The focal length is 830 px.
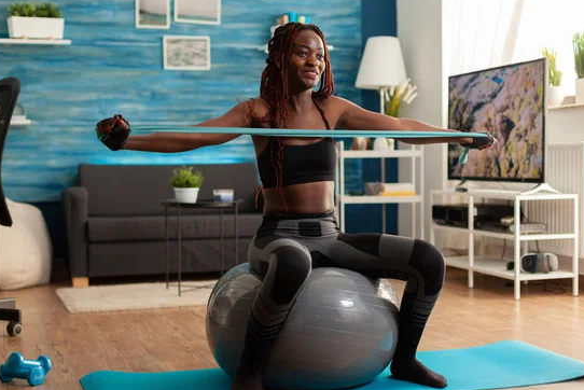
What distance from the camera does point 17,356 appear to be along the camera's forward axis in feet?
8.96

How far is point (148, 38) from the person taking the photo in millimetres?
6073

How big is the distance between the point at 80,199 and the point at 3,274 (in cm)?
64

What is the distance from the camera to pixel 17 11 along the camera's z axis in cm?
564

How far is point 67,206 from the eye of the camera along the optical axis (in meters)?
5.24

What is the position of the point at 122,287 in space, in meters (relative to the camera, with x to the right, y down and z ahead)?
(-1.05, 0.57, 5.13)

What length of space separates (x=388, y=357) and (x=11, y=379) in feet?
4.18

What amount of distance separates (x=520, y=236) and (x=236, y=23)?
2.86 m

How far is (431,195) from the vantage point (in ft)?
17.8

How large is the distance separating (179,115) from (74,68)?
816mm

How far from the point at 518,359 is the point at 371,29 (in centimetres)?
403

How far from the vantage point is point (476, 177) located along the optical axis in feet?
16.9

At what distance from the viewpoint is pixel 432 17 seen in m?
5.92

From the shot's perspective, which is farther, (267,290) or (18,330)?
(18,330)

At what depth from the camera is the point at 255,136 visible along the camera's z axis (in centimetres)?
264

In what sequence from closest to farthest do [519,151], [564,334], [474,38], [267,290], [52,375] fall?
[267,290] < [52,375] < [564,334] < [519,151] < [474,38]

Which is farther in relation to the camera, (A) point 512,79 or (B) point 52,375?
(A) point 512,79

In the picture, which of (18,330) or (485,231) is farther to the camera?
(485,231)

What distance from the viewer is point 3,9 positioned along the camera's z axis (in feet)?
18.9

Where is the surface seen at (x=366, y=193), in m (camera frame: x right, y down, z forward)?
(0.52, -0.01, 5.74)

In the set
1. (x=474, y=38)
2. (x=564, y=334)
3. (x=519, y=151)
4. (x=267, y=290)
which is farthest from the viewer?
(x=474, y=38)

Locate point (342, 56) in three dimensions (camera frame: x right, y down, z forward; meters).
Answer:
(0.39, -1.09, 6.50)

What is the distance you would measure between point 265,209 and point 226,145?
369 cm
